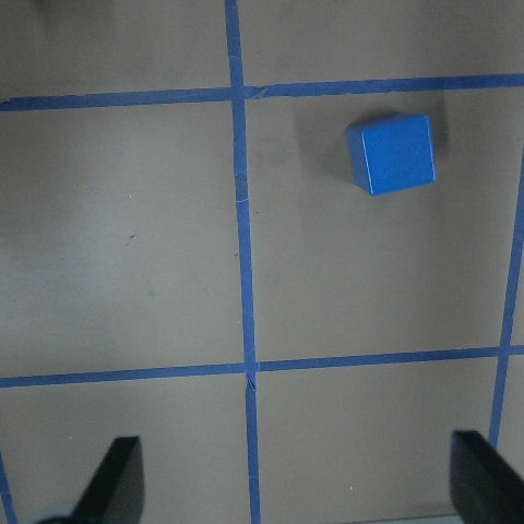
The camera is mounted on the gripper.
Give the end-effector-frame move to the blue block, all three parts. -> Right: 8.5cm, then up: 11.7cm, then forward: 21.6cm.
